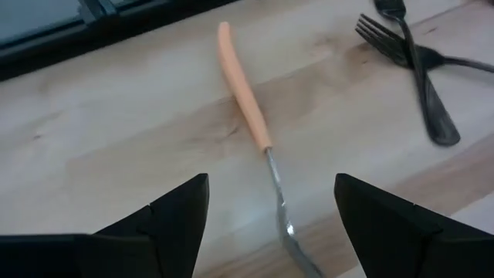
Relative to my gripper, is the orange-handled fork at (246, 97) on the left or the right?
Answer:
Left
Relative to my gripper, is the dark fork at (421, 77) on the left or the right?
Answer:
Right
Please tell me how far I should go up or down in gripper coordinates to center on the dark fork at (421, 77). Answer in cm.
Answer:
3.8 centimeters up
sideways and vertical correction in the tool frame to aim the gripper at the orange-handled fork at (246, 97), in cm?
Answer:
1.2 centimeters left and 2.5 centimeters up
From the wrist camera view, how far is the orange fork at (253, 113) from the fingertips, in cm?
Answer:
6.8 centimeters
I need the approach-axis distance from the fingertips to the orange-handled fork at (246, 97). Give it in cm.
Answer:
7.3 centimeters
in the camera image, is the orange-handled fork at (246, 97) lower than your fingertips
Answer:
No
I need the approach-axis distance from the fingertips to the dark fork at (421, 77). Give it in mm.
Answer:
88 millimeters
